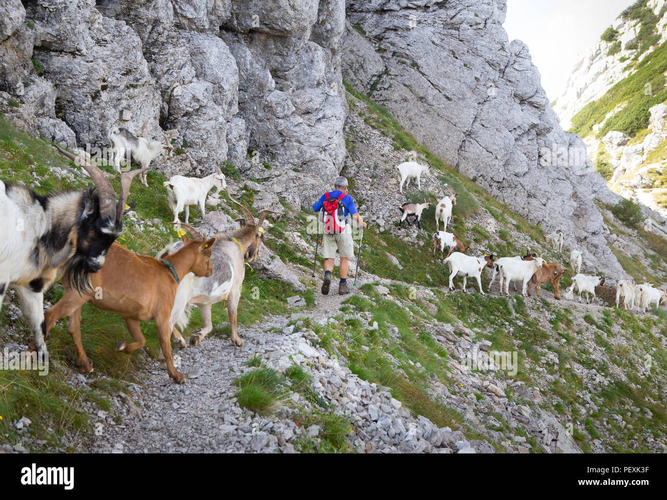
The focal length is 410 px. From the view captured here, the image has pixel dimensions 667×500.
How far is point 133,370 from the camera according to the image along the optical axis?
192 inches

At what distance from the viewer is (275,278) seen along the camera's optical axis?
10.5 metres

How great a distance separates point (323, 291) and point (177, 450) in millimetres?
7403

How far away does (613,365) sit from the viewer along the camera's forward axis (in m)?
13.8

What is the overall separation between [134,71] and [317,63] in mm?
10499

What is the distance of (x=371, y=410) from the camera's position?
205 inches

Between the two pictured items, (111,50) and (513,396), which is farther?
(111,50)

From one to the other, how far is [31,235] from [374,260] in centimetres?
1345

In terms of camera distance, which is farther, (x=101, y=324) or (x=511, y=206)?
(x=511, y=206)

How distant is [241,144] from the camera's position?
1787 cm

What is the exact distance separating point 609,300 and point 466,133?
1408 cm

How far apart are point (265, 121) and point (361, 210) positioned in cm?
632

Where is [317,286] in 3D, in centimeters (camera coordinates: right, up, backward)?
(-47, -104, -1182)

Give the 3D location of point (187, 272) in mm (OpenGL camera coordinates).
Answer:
(-1824, -276, -5127)

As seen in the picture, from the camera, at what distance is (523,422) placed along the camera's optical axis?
28.1ft

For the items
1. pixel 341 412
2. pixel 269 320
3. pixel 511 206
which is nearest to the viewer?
pixel 341 412

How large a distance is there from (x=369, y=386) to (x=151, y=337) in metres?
3.13

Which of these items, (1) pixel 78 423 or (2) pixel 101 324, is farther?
(2) pixel 101 324

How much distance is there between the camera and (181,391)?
4.78m

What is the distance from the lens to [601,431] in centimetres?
1060

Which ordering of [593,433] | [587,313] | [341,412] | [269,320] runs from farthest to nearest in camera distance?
[587,313] → [593,433] → [269,320] → [341,412]

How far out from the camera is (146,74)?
14.5 m

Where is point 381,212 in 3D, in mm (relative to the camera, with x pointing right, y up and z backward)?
(2359, 1883, -20383)
